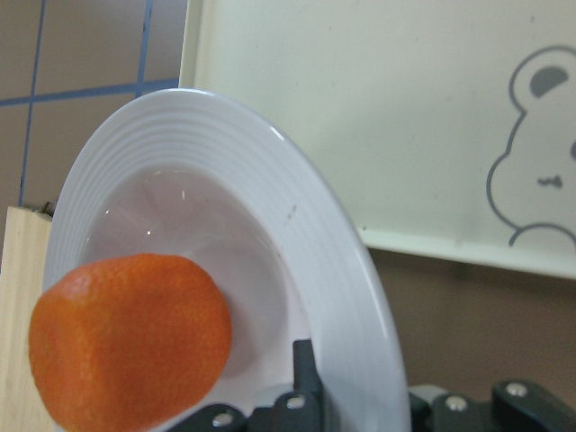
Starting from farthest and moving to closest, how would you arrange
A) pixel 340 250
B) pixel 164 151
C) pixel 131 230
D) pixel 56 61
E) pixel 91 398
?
1. pixel 56 61
2. pixel 131 230
3. pixel 164 151
4. pixel 91 398
5. pixel 340 250

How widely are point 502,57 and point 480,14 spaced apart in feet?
0.095

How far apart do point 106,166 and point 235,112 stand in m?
0.083

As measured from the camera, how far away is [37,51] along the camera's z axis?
55.9 centimetres

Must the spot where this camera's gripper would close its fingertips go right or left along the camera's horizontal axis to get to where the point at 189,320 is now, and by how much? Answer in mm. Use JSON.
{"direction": "left", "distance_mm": 51}

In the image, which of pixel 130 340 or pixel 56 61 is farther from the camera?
pixel 56 61

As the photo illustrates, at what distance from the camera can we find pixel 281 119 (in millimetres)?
310

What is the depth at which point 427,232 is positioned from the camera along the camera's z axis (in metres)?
0.244

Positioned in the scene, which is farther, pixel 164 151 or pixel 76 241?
pixel 76 241

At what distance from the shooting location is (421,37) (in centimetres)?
25.2

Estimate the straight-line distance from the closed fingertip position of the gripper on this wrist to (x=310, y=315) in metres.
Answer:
0.046

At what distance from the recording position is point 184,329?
0.532 feet

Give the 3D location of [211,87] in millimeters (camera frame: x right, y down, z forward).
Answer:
(-67, -109, 354)

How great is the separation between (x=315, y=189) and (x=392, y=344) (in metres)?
0.046

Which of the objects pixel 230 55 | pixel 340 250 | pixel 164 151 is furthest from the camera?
pixel 230 55

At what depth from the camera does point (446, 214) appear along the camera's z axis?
238 mm

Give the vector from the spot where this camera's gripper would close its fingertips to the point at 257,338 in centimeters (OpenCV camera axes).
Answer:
(-2.5, -0.7, 1.3)

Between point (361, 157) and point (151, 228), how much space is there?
14.1cm

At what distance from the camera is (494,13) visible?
229mm

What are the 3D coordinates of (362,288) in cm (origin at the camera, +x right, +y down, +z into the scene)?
(1.9, 1.9, 11.2)

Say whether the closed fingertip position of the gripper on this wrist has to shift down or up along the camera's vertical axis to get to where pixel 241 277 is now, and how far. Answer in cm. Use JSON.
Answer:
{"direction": "up", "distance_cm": 3.2}

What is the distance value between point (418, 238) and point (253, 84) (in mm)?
176

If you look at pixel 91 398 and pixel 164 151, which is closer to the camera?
pixel 91 398

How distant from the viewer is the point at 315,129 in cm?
29.2

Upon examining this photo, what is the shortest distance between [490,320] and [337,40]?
0.201 meters

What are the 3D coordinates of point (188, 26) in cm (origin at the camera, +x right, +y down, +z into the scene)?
(-8.6, -16.2, 35.7)

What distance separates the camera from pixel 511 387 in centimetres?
10.5
